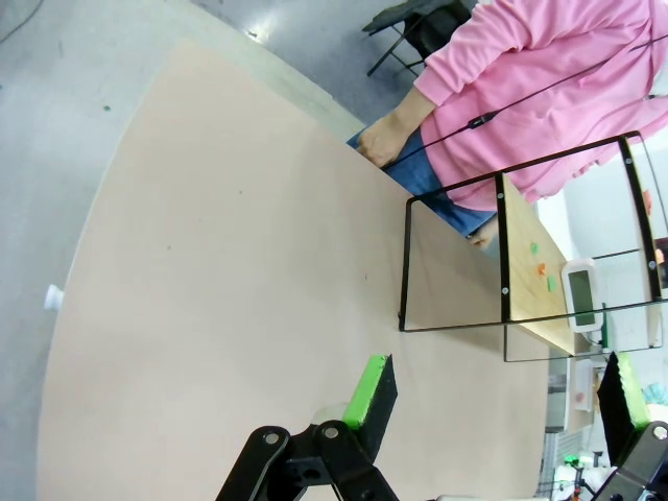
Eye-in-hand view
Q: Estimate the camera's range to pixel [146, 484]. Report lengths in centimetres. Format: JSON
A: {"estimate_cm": 26.4}
